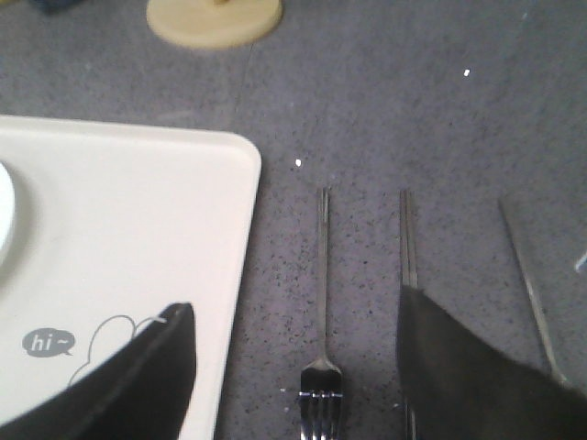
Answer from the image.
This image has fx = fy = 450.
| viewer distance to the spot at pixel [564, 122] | 0.40 meters |
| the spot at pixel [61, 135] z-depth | 0.38 meters |
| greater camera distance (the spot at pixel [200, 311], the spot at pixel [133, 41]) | the spot at pixel [133, 41] |
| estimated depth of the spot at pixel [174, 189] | 0.35 meters |
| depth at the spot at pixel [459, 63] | 0.45 meters |
